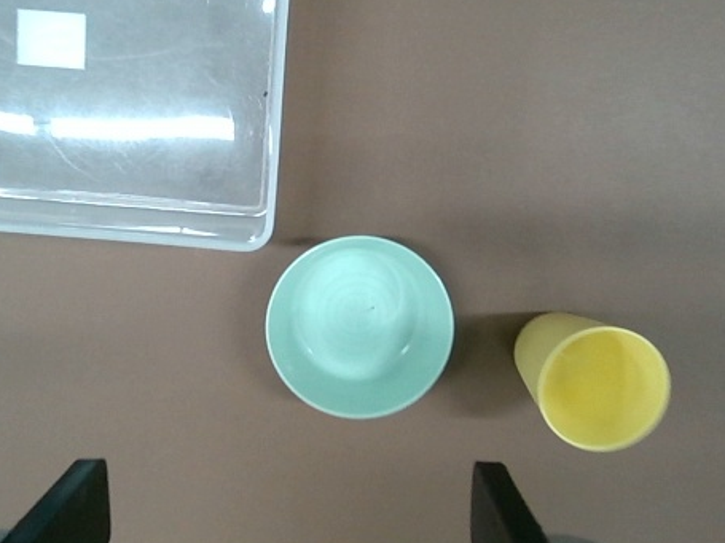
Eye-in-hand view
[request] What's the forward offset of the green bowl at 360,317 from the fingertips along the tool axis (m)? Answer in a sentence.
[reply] The green bowl is 0.274 m ahead.
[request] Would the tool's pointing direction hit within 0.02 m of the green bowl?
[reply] No.
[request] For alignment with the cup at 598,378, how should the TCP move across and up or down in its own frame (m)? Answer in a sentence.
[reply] Shift 0.194 m right and 0.038 m down.
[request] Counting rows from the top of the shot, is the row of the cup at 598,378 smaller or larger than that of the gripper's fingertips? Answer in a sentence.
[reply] The row number is smaller for the cup at 598,378.
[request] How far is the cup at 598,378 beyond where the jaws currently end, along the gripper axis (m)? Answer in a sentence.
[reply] It's 0.254 m.
